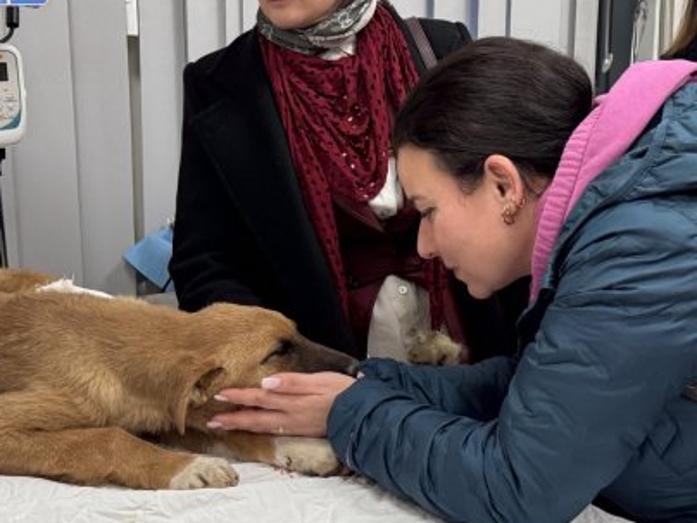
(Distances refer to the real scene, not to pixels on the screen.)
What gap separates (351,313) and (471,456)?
0.73m

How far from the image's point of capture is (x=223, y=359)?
140cm

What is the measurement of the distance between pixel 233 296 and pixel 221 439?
39 cm

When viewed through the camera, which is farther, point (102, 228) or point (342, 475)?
point (102, 228)

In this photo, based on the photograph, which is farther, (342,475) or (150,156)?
(150,156)

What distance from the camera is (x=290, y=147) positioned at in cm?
180

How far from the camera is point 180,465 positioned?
4.32 ft

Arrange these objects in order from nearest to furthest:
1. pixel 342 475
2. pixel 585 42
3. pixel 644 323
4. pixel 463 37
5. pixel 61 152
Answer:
1. pixel 644 323
2. pixel 342 475
3. pixel 463 37
4. pixel 61 152
5. pixel 585 42

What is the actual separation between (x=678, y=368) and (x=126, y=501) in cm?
62

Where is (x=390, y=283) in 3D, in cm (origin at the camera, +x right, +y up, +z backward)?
(7, -4, -181)

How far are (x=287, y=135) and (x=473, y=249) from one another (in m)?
0.63

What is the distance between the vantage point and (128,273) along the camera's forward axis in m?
2.94

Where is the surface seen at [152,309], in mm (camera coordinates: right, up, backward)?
(-262, -65, -1495)

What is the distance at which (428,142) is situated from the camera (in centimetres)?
124

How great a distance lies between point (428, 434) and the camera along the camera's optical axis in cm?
119

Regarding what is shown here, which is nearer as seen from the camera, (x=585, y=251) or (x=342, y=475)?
(x=585, y=251)

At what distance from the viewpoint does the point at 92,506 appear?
4.04 feet

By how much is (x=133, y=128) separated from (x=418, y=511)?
196 cm

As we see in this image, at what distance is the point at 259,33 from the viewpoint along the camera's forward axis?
186 centimetres

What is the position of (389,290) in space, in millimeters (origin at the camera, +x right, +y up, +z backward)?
(67, -48, -1806)

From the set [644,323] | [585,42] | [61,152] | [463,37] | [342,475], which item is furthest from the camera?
[585,42]

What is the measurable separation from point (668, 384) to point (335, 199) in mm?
843

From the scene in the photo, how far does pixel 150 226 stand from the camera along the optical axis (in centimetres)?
298
